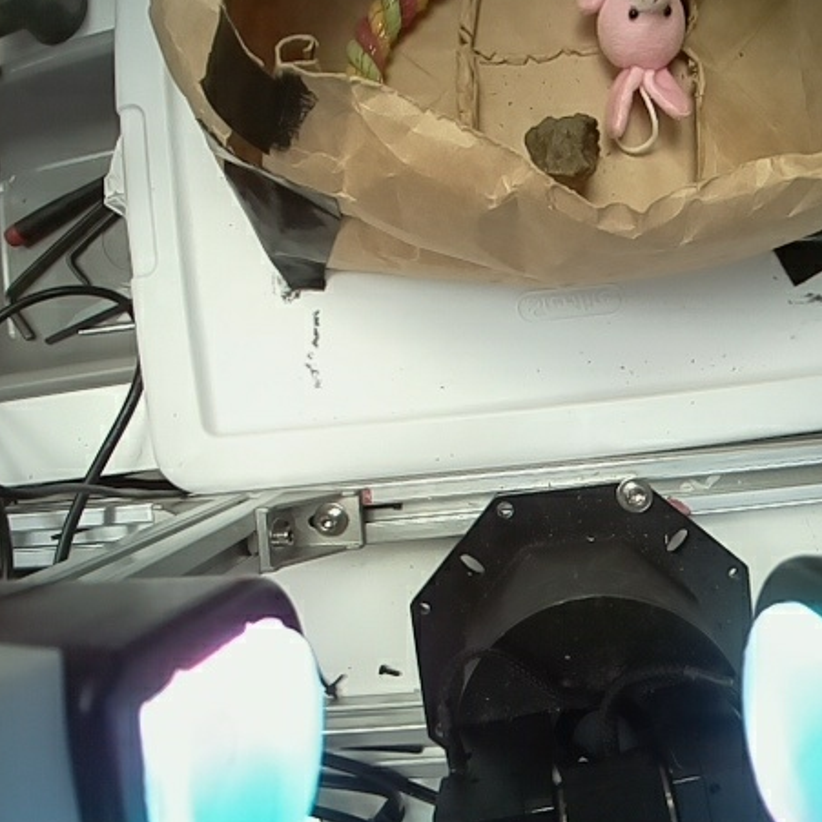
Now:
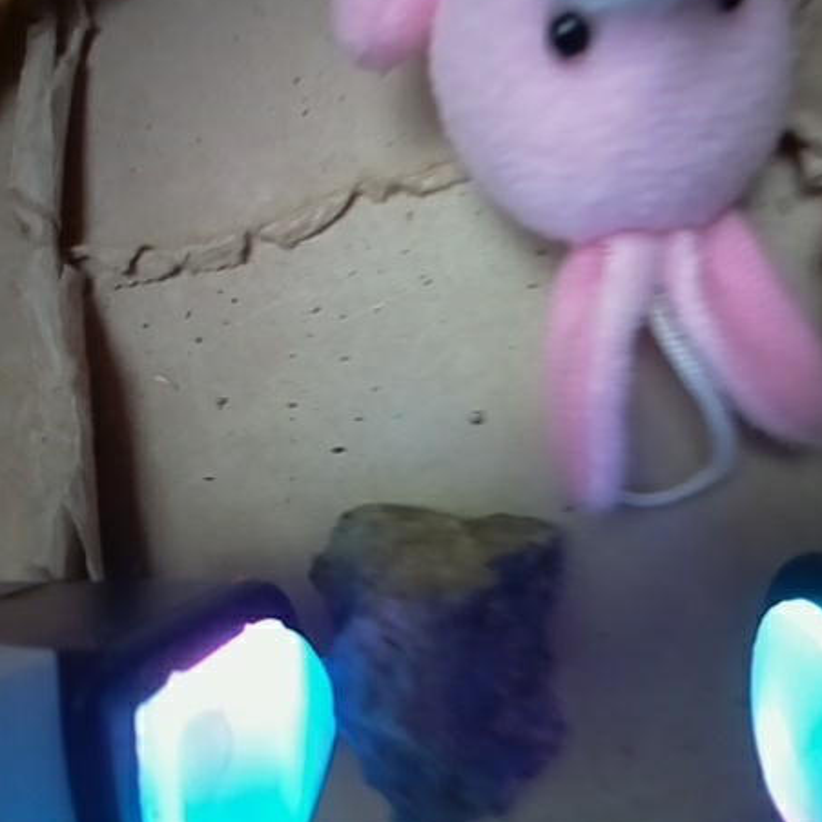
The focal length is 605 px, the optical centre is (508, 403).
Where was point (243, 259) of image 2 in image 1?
[524, 63]
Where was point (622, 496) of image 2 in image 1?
[620, 143]
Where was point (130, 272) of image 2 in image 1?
[489, 59]
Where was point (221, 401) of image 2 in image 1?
[510, 103]
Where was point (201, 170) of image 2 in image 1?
[515, 35]
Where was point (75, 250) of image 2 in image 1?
[474, 48]
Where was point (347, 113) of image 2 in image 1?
[562, 28]
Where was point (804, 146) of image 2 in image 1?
[689, 58]
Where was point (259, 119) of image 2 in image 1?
[536, 24]
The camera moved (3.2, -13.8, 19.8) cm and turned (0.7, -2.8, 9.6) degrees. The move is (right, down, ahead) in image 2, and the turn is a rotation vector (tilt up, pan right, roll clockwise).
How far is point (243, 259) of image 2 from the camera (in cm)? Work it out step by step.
In image 1: (524, 63)
Lens distortion: small
With the camera's turn undone = (524, 63) rotated by (-0.7, 2.8, -9.6) degrees = (497, 72)
Shift in x = 497 − 243 = 254 px
Pixels from centre = 497 − 508 = -11 px
Depth = (focal length × move right − pixels from centre × move ahead) / shift = (605 × 3.2 − (-11) × 19.8) / 254 = (1936 − (-217.8)) / 254 = 2153.8 / 254 = 8.5 cm
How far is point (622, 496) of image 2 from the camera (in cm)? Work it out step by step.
In image 1: (620, 143)
Lens distortion: small
With the camera's turn undone = (620, 143) rotated by (-0.7, 2.8, -9.6) degrees = (605, 132)
Shift in y = 132 − 496 = -364 px
Pixels from centre = 132 − 403 = -271 px
Depth = (focal length × move down − pixels from centre × move ahead) / shift = (605 × (-13.8) − (-271) × 19.8) / (-364) = (-8349 − (-5365.8)) / (-364) = -2983.2 / (-364) = 8.2 cm
